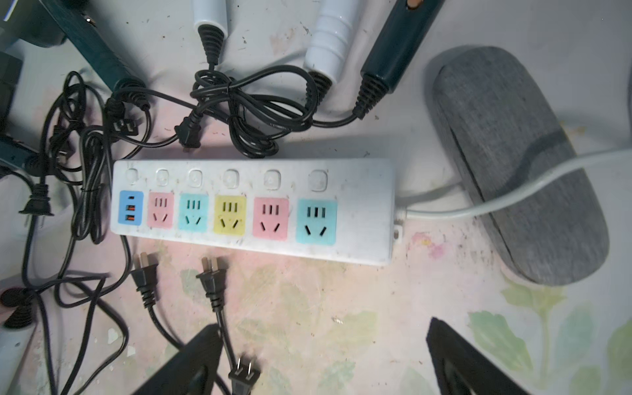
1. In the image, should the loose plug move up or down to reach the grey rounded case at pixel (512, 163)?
up
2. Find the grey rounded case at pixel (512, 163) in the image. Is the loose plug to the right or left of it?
left
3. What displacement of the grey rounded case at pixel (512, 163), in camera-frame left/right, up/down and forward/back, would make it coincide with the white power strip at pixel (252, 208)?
7.3 in to the left, then 1.1 in down, then 2.2 in forward
